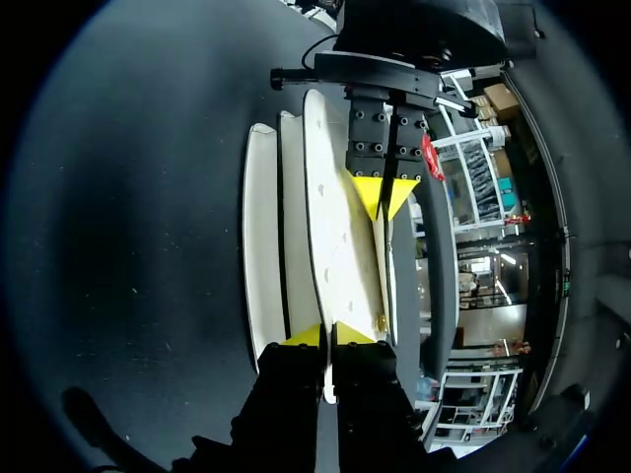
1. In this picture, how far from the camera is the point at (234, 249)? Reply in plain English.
12.7 centimeters.
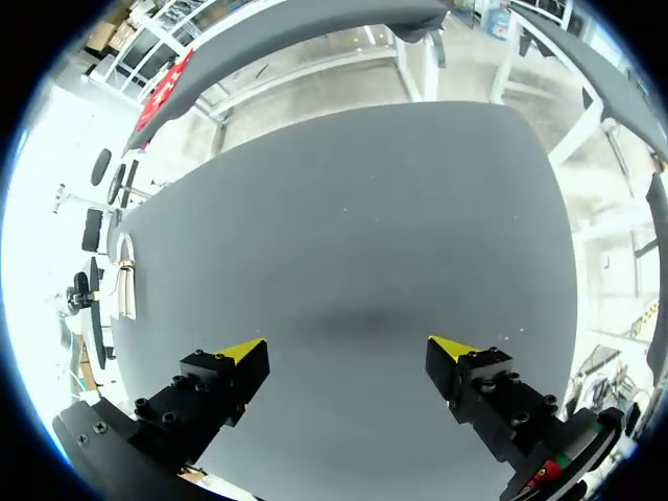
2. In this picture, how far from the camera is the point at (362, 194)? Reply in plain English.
23.7 centimeters.
